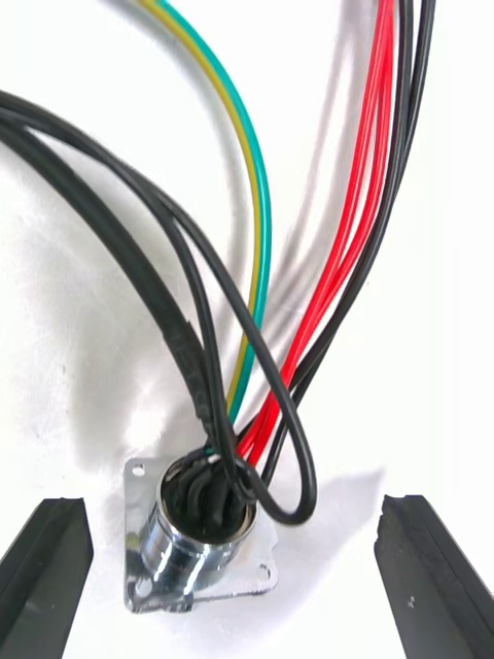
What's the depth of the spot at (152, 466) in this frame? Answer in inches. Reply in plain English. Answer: About 4.4 inches from the camera.
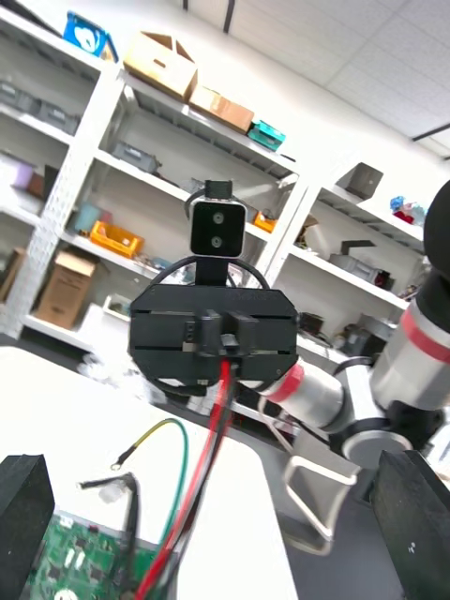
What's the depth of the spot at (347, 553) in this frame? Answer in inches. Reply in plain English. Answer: About 72.8 inches from the camera.
